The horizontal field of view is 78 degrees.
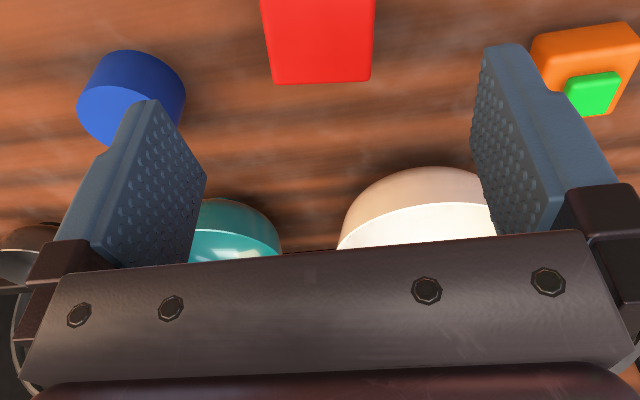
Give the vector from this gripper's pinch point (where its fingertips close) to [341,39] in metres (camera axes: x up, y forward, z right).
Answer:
(0.048, 0.053, 0.009)

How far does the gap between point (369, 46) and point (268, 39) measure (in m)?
0.047

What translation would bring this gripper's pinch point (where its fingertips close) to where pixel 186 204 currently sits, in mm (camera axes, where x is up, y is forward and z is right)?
(-27, 3, -45)

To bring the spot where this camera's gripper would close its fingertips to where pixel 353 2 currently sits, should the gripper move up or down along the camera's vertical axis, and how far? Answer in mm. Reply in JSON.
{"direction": "up", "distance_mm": 58}

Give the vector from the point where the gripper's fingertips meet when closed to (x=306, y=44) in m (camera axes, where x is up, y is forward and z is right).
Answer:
(0.047, 0.055, -0.007)

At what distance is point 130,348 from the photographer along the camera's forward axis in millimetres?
66

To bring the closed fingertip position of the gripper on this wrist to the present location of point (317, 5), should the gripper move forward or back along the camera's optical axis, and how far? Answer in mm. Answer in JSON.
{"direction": "forward", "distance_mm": 40}

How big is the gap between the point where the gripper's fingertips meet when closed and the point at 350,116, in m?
0.160

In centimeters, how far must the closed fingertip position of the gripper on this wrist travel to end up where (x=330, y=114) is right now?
15.7

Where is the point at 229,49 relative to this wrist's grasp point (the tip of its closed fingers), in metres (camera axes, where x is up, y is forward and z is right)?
(0.066, 0.112, -0.056)

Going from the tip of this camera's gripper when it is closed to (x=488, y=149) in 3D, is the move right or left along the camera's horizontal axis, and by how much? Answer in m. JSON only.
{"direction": "right", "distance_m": 0.046}

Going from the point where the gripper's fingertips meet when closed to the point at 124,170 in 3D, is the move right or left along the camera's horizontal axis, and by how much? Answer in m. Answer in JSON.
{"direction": "left", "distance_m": 0.052}

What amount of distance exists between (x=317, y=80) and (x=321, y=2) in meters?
0.039

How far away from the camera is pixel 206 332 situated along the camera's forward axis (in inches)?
2.55

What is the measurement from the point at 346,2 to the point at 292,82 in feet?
0.156

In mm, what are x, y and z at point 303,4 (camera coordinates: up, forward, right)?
(83, 169, -7)

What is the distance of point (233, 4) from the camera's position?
0.219m

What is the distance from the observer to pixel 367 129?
0.293 meters

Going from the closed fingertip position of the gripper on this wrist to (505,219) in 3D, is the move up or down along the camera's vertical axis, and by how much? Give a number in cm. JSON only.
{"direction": "down", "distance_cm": 3.0}

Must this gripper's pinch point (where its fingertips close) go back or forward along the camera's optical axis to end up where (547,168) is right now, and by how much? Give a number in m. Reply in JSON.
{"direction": "back", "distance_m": 0.049}
